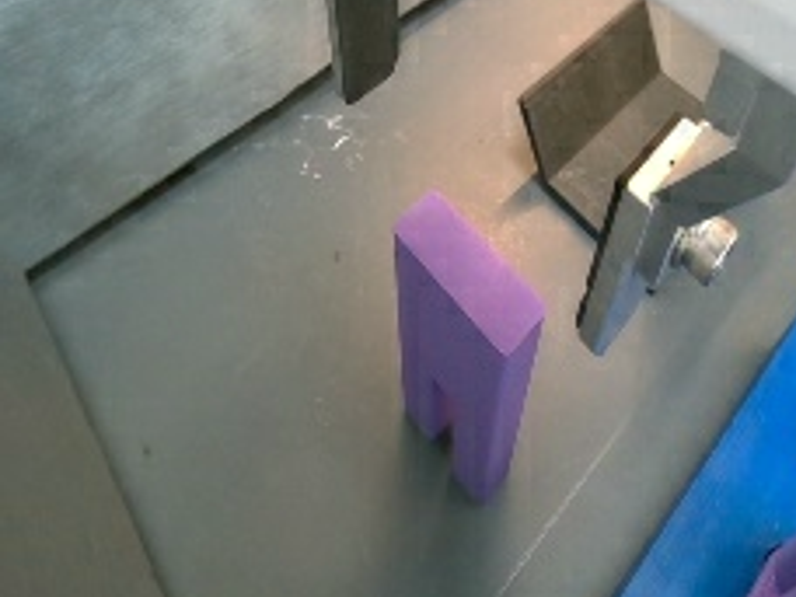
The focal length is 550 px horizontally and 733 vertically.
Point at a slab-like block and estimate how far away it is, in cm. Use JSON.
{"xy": [469, 329], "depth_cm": 17.3}
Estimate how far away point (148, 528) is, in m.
0.236
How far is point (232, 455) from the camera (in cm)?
25.2
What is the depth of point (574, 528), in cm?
24.0
